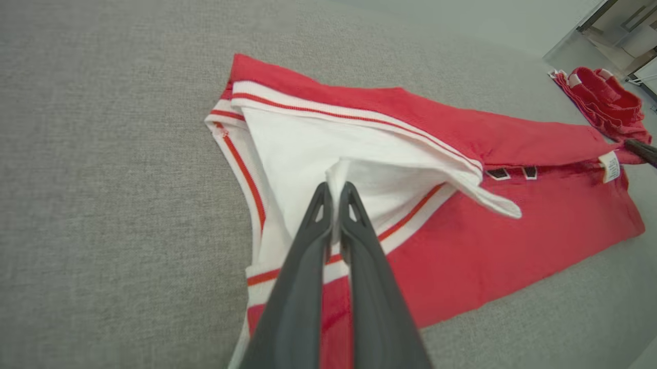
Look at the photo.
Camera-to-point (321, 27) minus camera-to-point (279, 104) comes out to 3.9 inches.
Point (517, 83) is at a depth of 13.9 inches.
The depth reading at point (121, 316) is 4.1 inches.
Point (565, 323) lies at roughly 7.1 inches from the camera.
